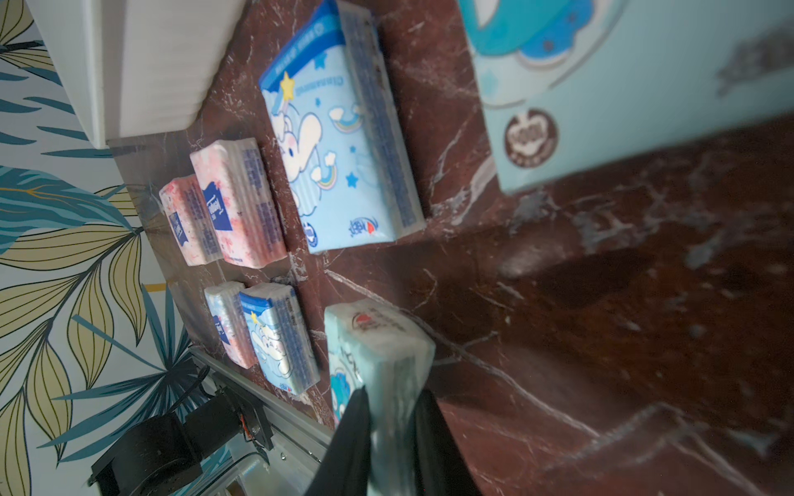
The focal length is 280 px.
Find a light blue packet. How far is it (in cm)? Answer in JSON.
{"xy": [324, 85], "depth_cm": 9.1}
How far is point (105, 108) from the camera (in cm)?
15.8
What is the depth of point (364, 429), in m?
0.075
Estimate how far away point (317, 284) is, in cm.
18.8
